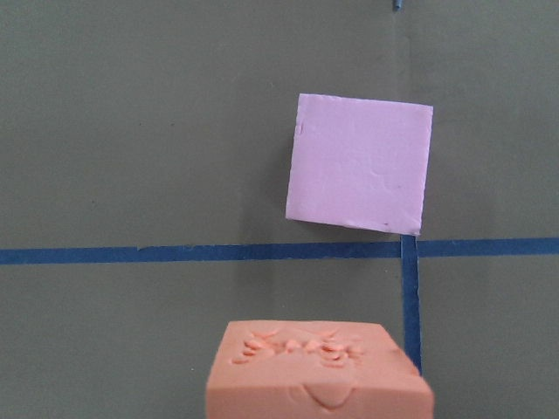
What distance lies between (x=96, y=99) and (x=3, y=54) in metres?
0.070

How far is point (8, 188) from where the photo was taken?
0.258 meters

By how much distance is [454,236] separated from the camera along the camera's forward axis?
0.789ft

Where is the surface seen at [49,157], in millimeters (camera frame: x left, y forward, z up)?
(146, 257, 34)

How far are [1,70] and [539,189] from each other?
34.3cm

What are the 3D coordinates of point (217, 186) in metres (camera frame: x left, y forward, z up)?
(0.039, 0.251, 0.015)

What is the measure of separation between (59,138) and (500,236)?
0.277m

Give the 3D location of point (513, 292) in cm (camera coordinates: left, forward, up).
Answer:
(-13.7, 23.7, -4.8)

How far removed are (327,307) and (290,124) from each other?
11.4 cm

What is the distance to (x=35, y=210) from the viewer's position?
0.257m

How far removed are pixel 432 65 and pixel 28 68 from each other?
10.01 inches

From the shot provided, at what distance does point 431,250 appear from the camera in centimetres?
24.1

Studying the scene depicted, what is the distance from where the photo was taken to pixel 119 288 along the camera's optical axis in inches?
9.92

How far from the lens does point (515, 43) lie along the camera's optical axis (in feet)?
0.792

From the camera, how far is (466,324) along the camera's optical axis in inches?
9.38

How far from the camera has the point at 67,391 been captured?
25.3cm

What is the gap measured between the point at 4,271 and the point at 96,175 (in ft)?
0.281

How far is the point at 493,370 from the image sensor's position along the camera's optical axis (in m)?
0.236
